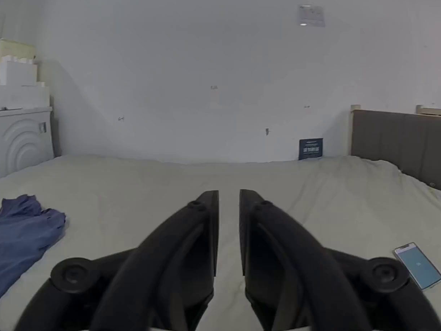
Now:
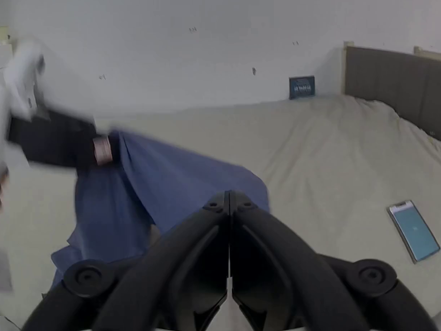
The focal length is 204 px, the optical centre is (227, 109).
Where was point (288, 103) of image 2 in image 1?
[297, 163]
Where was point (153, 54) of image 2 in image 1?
[174, 105]
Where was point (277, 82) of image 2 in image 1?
[288, 144]
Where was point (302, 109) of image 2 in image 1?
[311, 169]
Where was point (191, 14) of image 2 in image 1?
[214, 73]
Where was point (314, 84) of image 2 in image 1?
[322, 146]
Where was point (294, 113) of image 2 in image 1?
[304, 172]
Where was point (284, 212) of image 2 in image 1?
hidden
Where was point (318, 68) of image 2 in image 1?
[326, 130]
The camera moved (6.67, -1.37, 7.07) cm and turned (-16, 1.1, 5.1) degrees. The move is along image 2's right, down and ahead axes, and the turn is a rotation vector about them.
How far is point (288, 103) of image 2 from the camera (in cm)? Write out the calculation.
Match in image 1: (297, 163)
Lens distortion: small
With the camera's turn undone = (297, 163) rotated by (16, -1.1, -5.1) degrees = (293, 99)
Disparity in x = 293 − 288 = 5 px, too small to triangulate
Depth ≈ 111.8 cm
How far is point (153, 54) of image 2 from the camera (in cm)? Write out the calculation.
Match in image 1: (174, 105)
Lens distortion: too large to triangulate
Depth ≈ 115.2 cm
